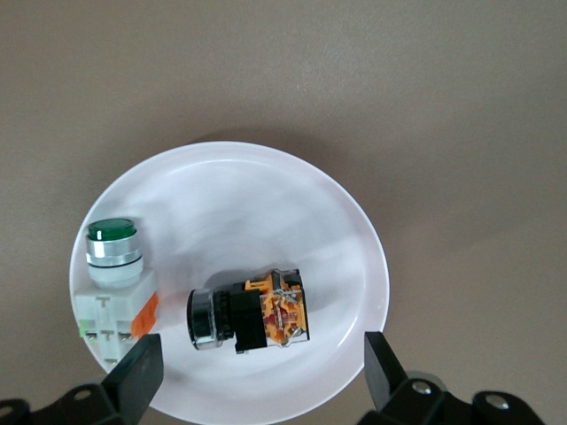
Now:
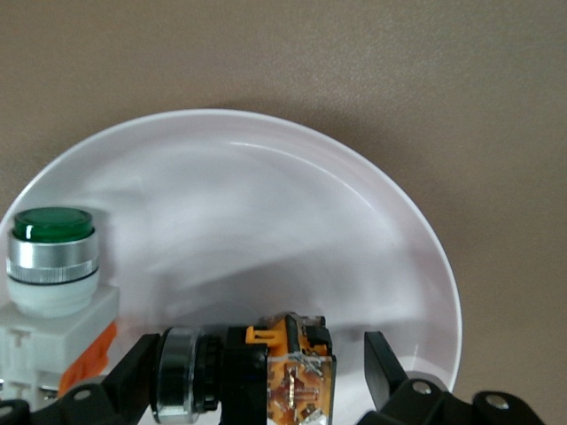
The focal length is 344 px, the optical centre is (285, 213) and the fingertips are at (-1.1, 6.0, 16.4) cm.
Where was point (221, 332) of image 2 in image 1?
[228, 287]
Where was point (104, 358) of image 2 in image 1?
[153, 316]
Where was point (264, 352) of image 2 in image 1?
[258, 294]
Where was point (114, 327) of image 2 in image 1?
[156, 296]
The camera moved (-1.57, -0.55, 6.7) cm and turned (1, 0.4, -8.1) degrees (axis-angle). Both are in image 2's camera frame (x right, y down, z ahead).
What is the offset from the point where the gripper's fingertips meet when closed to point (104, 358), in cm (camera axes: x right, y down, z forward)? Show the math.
Same point in image 1: (153, 316)
Lens distortion: small
Without the rotation = (153, 316) rotated by (-1, -0.4, 8.1) degrees = (136, 303)
Parallax in y = 303 − 358 = -55 px
Pixels from centre = 303 − 213 = 90 px
Depth = (focal length × move down − pixels from centre × move ahead) / parallax = (344 × (-0.55) − 90 × 6.7) / (-55) = (-189.2 − 603) / (-55) = -792.2 / (-55) = 14.4 cm
Right of the camera = (x − centre x) × depth / focal length = (104 − 285) × 14.4 / 344 = -7.6 cm
Down from the camera = (y − centre y) × depth / focal length = (358 − 213) × 14.4 / 344 = 6.1 cm
Offset = (right, down, depth) − fingertips = (-7.6, 6.1, 14.4) − (-1.1, 6.0, 16.4) = (-6.5, 0.1, -2.0) cm
Between the fingers? no
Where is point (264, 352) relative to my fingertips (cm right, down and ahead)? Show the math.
Same point in image 1: (258, 294)
Lens distortion: small
Without the rotation = (258, 294) rotated by (-1, -0.4, 8.1) degrees = (244, 296)
Parallax in y = 296 − 352 = -56 px
Pixels from centre = 296 − 213 = 83 px
Depth = (focal length × move down − pixels from centre × move ahead) / parallax = (344 × (-0.55) − 83 × 6.7) / (-56) = (-189.2 − 556.1) / (-56) = -745.3 / (-56) = 13.3 cm
Right of the camera = (x − centre x) × depth / focal length = (264 − 285) × 13.3 / 344 = -0.8 cm
Down from the camera = (y − centre y) × depth / focal length = (352 − 213) × 13.3 / 344 = 5.4 cm
Offset = (right, down, depth) − fingertips = (-0.8, 5.4, 13.3) − (-1.1, 6.0, 16.4) = (0.3, -0.6, -3.1) cm
Between the fingers? maybe
